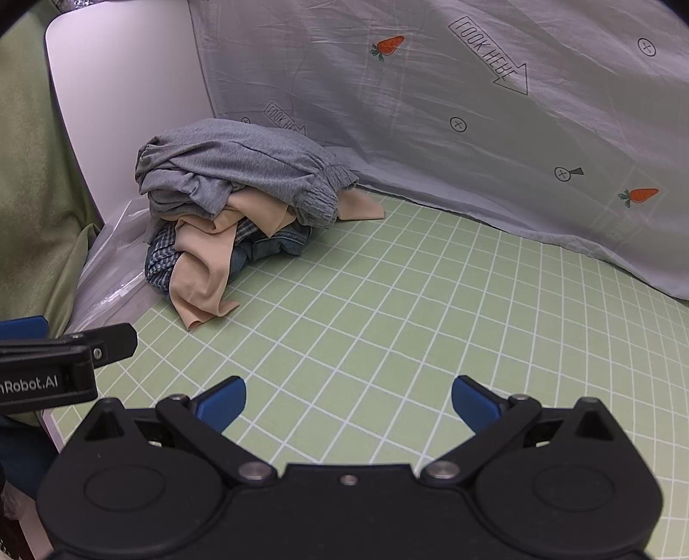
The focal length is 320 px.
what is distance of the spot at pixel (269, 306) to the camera 39.6 centimetres
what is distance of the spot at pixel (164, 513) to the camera 3.8 centimetres
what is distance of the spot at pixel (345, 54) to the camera 45.8 centimetres
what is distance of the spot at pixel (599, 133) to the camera 31.4 centimetres
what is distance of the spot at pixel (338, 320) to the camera 37.4 centimetres
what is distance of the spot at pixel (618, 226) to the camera 38.9 centimetres
